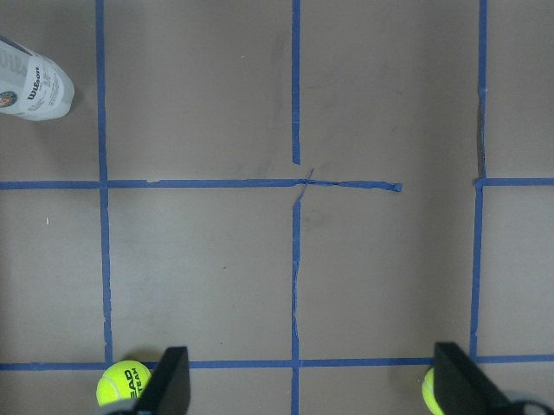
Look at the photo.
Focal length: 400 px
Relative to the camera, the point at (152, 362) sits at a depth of fifty-three centimetres.
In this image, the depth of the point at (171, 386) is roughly twelve centimetres.
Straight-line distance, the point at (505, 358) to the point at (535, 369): five centimetres.
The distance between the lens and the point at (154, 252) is fifty-two centimetres.
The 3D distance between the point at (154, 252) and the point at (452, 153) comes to forty centimetres.
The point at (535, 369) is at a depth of fifty-four centimetres.
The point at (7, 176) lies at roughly fifty centimetres from the camera.
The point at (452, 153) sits fifty-two centimetres from the camera.
